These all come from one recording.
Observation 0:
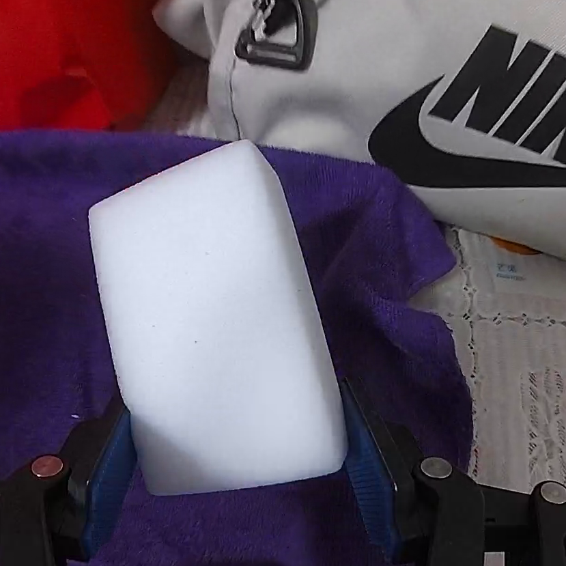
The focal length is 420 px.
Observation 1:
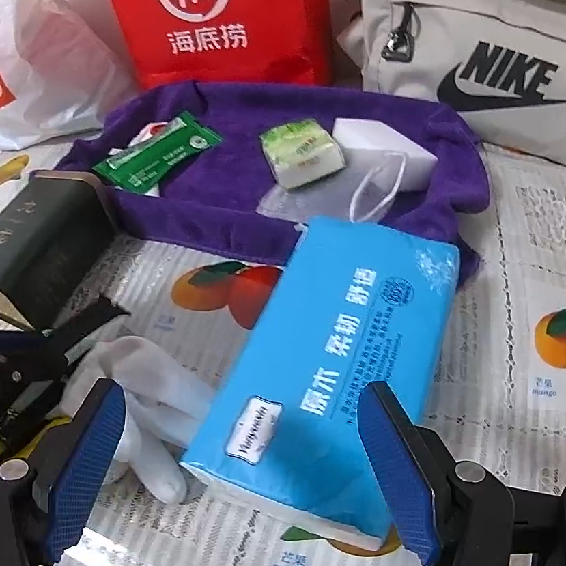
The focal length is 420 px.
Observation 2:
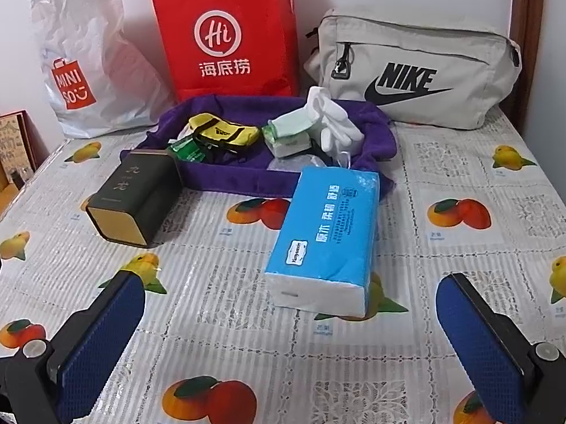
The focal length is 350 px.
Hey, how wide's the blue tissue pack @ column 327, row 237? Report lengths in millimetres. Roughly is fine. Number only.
89
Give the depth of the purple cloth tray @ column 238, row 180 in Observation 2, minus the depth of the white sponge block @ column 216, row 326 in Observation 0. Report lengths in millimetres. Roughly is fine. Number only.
358
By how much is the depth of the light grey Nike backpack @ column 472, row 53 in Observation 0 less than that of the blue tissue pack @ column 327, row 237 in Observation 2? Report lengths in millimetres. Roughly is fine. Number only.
198
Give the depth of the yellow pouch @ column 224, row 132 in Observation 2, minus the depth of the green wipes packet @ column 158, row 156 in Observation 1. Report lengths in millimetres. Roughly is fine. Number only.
152
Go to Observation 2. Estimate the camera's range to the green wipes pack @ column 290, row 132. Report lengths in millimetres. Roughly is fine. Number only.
477
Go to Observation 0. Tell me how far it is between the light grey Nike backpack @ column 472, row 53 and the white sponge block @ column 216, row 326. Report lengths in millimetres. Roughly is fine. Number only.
126
